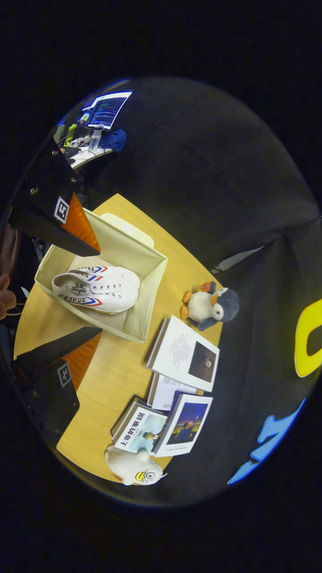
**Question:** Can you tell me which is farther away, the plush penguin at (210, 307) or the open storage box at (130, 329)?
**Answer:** the plush penguin

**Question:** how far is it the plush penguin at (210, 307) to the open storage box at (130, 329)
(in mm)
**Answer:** 264 millimetres

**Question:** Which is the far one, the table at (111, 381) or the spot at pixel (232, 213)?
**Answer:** the spot at pixel (232, 213)

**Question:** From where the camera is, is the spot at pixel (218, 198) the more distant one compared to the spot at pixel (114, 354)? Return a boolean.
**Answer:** true

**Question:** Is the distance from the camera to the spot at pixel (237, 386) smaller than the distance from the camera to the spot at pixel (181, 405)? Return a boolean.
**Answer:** false

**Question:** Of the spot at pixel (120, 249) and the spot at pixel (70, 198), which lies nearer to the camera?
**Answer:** the spot at pixel (70, 198)

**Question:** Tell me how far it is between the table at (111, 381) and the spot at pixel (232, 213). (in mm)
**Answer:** 1006 millimetres

